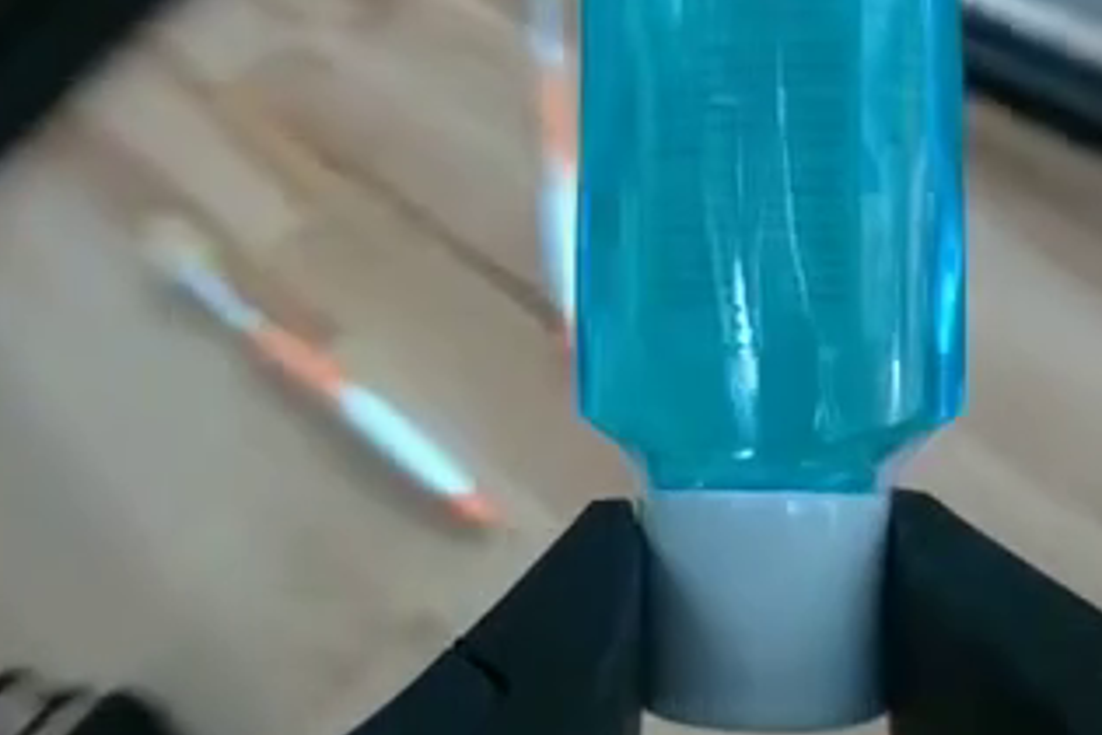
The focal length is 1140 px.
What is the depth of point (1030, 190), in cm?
34.1
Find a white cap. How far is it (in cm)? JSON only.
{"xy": [764, 554], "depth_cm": 9.4}
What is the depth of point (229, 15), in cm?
47.8
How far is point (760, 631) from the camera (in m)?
0.094
